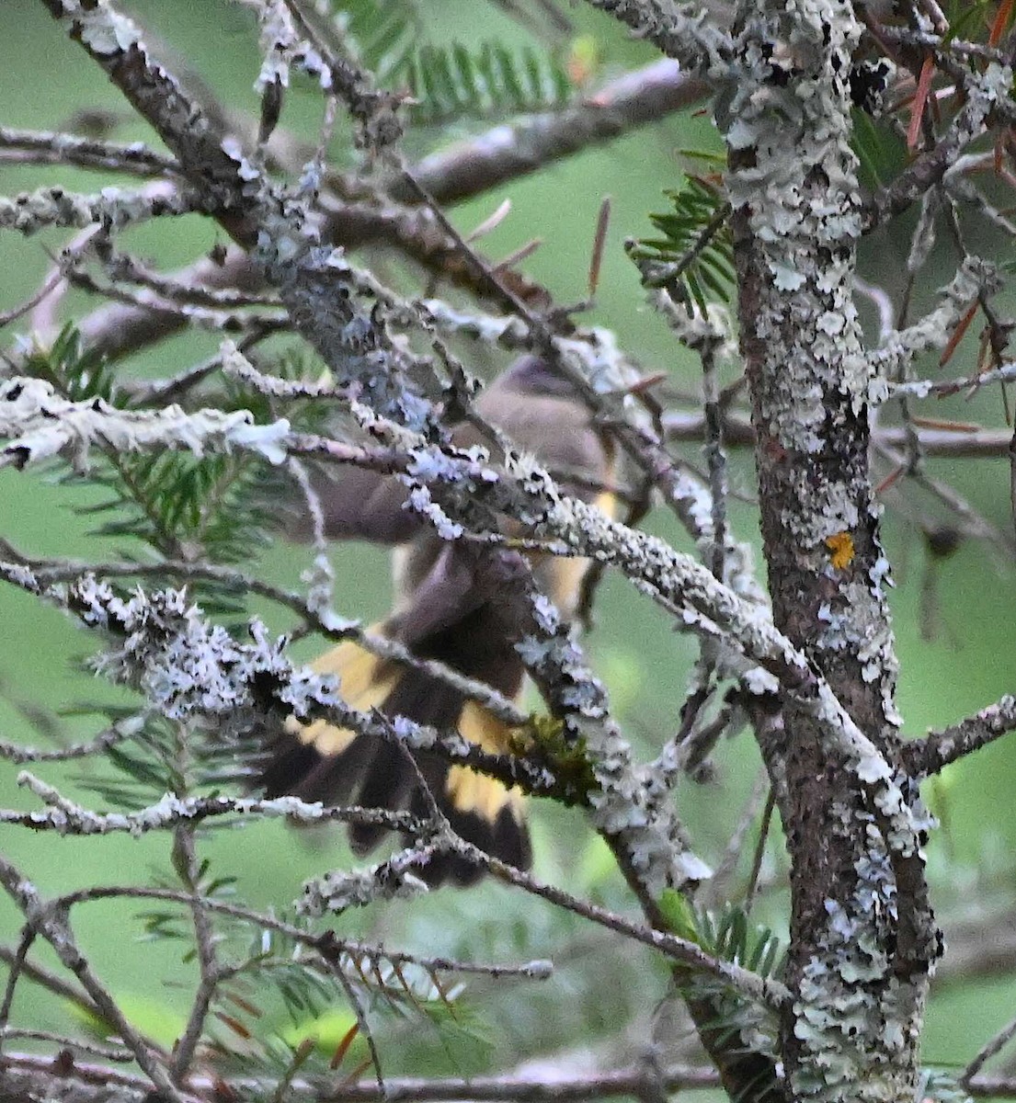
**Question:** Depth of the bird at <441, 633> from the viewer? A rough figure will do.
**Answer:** 47 cm

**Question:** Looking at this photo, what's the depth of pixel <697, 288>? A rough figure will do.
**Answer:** 32 cm

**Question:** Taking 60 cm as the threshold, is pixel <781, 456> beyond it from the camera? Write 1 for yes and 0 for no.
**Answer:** 0

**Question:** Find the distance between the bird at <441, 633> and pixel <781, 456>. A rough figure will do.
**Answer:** 20 cm

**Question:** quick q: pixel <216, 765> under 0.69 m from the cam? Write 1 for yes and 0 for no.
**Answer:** 1

